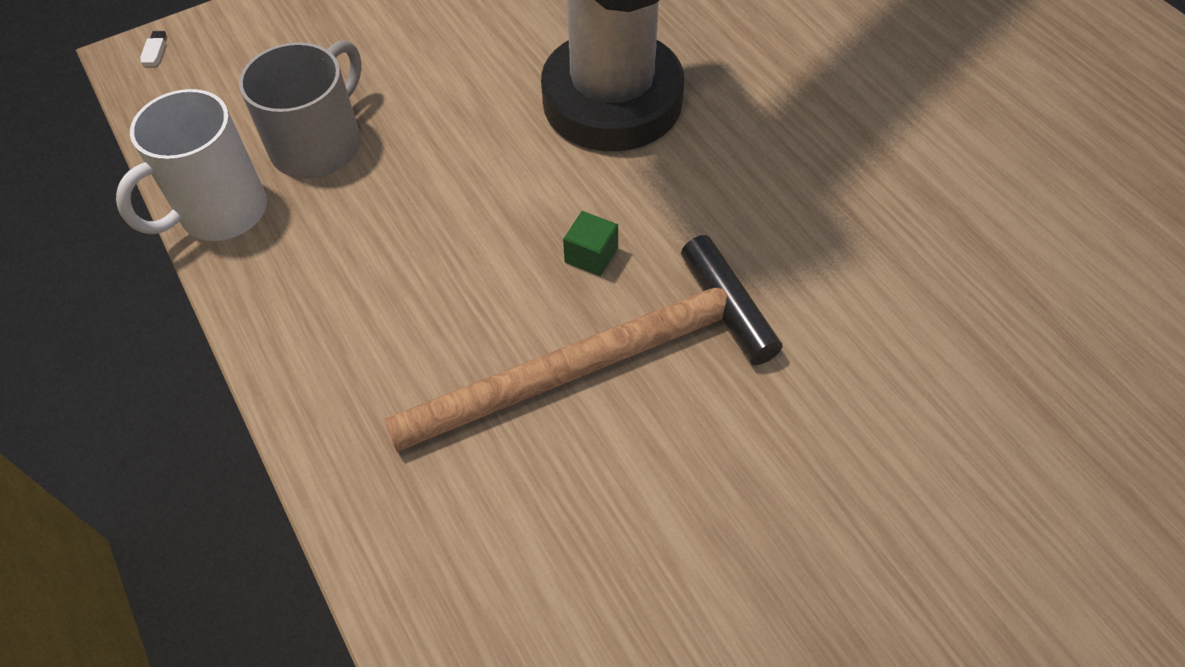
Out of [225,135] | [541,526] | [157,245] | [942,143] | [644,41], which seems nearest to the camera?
[541,526]

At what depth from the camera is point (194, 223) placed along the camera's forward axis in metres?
0.77

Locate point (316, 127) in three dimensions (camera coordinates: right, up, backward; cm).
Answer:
(-22.5, 16.8, -77.7)

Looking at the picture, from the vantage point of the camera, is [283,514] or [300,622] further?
[283,514]

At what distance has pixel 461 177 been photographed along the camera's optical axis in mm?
817

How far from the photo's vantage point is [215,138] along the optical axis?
71.2cm

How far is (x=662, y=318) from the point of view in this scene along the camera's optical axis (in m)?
0.70

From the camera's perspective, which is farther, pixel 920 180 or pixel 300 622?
pixel 300 622

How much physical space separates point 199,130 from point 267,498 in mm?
944

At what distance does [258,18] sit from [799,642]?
29.88 inches

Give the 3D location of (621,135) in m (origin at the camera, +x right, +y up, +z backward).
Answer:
(0.025, 0.168, -0.810)

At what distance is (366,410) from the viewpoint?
696mm

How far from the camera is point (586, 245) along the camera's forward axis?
734 mm

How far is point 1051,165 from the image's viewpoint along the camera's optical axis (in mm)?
813

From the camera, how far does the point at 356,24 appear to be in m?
0.93

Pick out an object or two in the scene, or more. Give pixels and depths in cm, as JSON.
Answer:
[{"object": "hammer", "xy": [603, 350], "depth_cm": 69.3}, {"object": "mug", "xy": [312, 125], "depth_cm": 77.4}]

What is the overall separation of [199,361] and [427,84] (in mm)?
1054

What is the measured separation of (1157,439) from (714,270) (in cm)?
33.4
